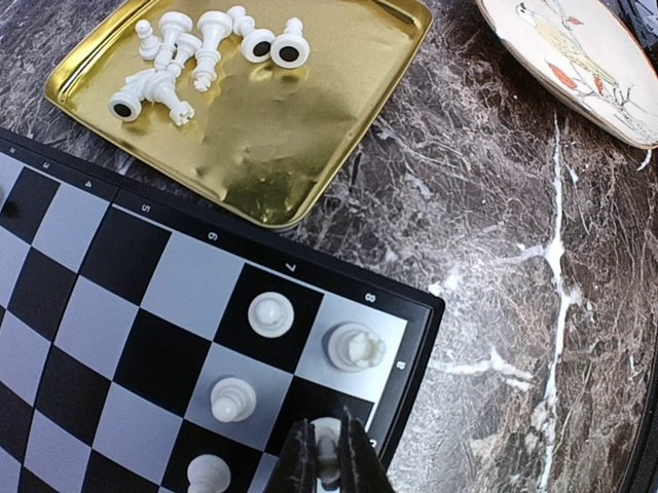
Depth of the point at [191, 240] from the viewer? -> The depth is 12.8 centimetres.
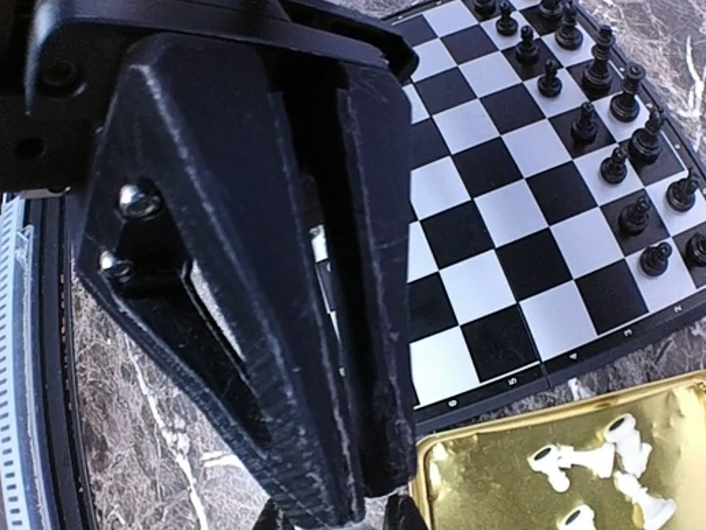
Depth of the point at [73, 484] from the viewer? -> The depth is 28.7 centimetres.
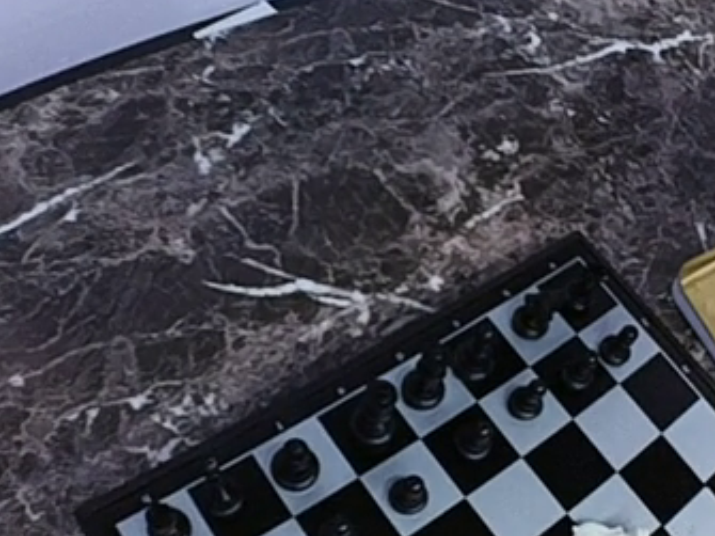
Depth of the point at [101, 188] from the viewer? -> The depth is 37.9 centimetres.
